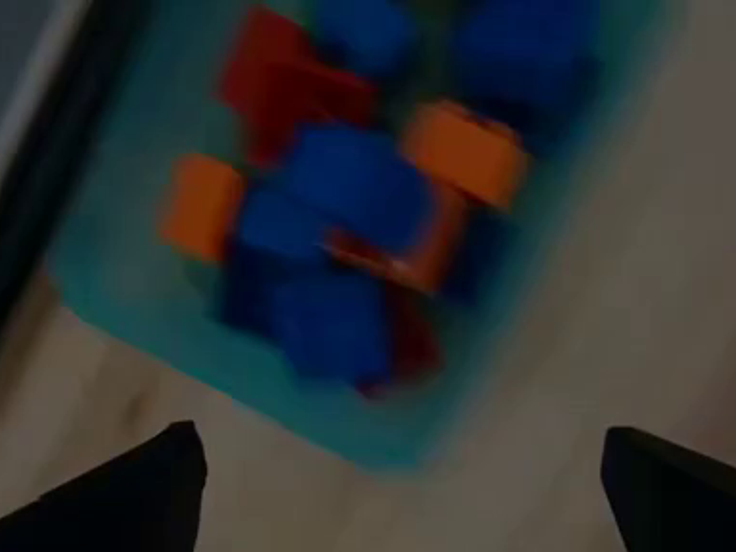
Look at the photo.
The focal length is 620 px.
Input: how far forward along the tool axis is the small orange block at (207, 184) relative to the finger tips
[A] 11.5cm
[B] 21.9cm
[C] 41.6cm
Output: [A] 11.5cm
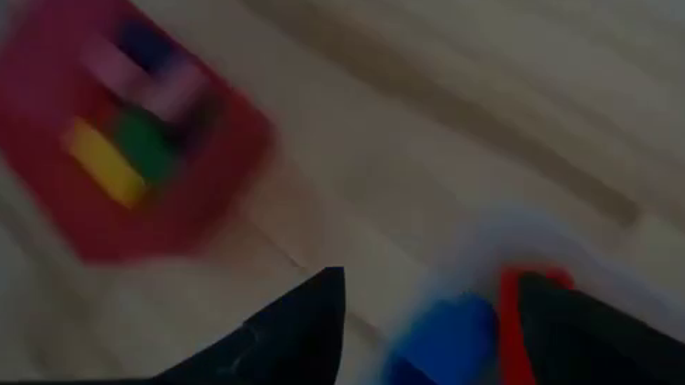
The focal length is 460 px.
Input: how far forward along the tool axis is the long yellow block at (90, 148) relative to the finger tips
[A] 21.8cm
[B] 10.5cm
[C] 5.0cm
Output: [A] 21.8cm
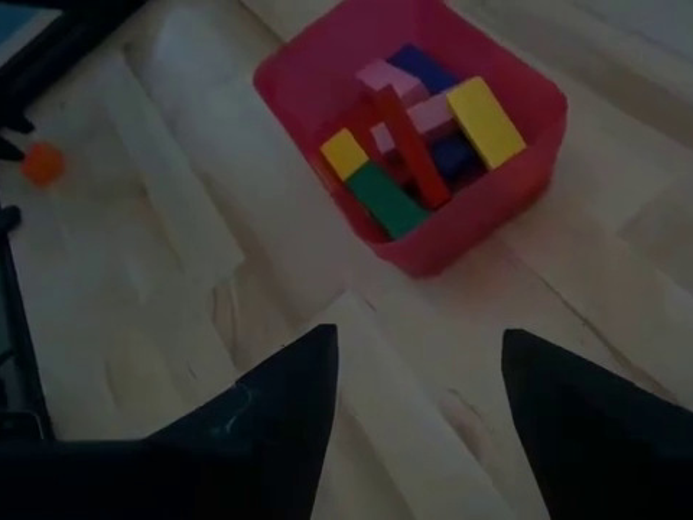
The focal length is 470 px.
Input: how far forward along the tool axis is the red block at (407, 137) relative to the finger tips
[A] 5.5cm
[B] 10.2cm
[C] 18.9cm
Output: [C] 18.9cm
